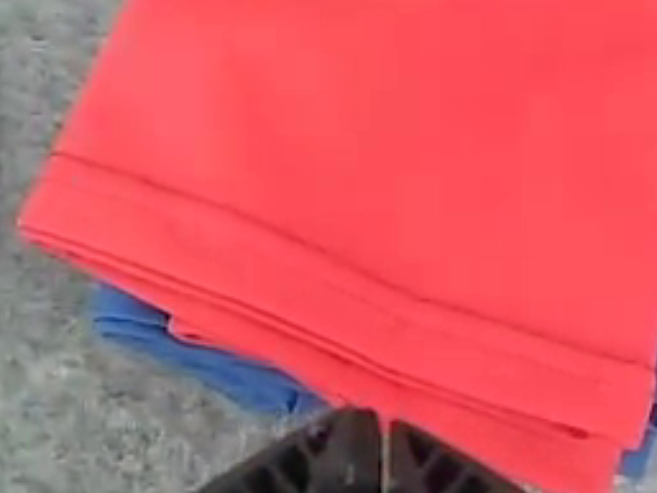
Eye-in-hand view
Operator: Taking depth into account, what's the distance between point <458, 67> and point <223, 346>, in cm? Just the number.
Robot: 7.8
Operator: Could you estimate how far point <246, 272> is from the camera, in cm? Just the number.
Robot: 23.9
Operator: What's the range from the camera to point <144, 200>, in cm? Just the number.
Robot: 24.4
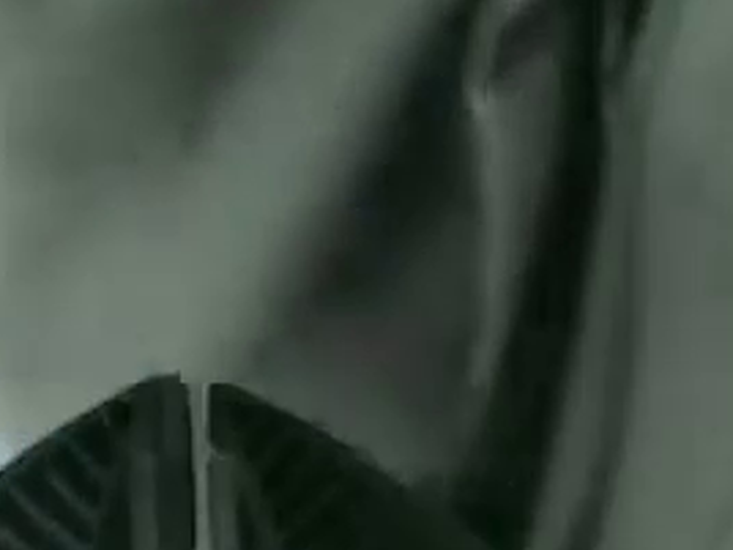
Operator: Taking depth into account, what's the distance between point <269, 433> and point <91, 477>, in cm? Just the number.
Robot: 2.0
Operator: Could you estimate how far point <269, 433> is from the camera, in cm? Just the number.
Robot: 12.9
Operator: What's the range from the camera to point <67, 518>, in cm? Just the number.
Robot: 11.1
